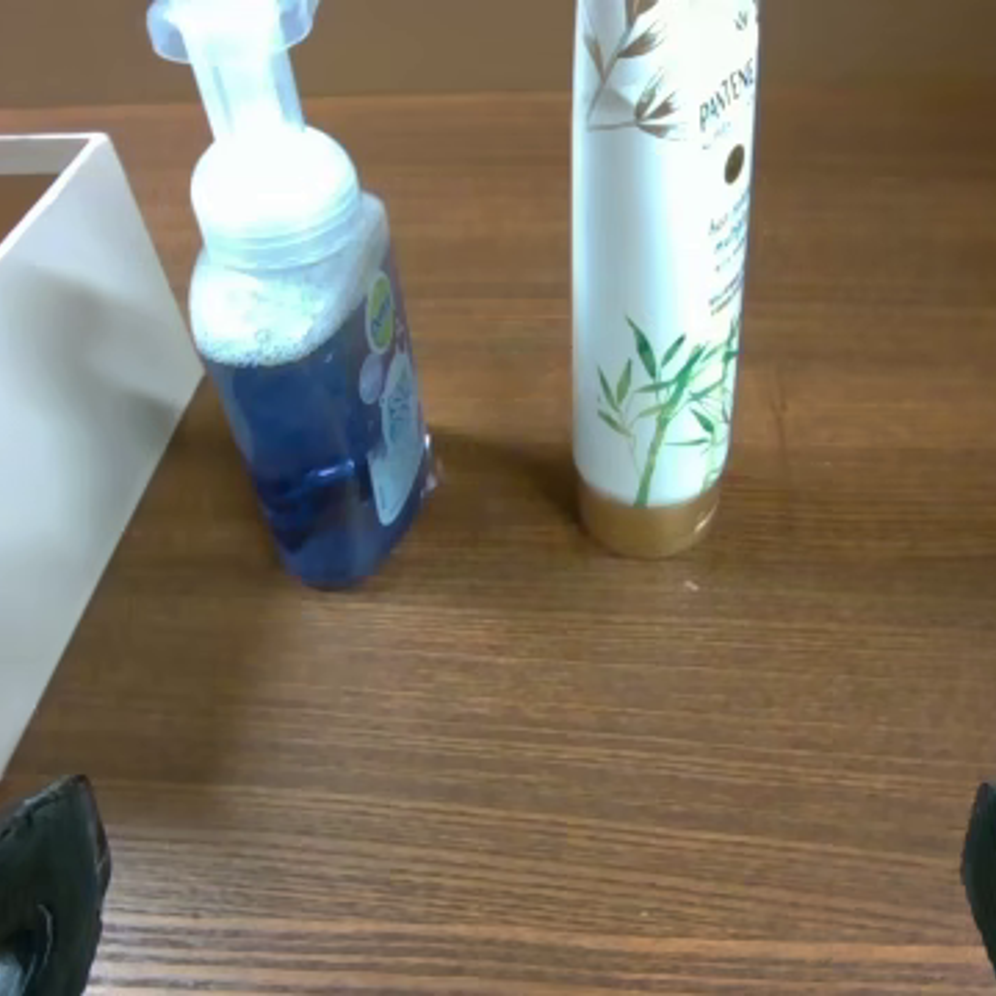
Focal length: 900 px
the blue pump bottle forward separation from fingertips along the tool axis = 6.1 inches
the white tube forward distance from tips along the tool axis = 6.0 inches
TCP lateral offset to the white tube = right: 1.0 inches
